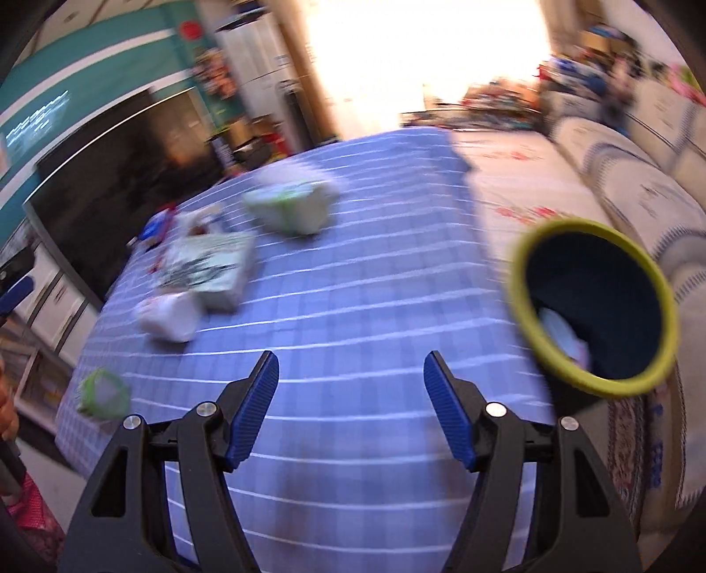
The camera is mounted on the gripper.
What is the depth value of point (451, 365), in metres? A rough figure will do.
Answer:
approximately 0.15m
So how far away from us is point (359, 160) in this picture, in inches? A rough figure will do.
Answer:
approximately 15in
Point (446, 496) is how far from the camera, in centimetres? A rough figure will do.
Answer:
approximately 10cm
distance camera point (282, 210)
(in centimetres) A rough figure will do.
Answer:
approximately 25cm
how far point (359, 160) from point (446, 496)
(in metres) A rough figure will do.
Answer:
approximately 0.41m
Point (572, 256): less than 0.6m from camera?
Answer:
yes
